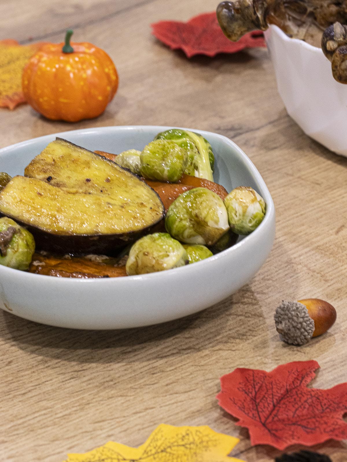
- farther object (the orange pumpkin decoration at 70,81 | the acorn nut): The orange pumpkin decoration
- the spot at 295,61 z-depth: 547 millimeters
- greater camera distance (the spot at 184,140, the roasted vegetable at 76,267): The spot at 184,140
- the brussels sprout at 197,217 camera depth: 404 millimeters
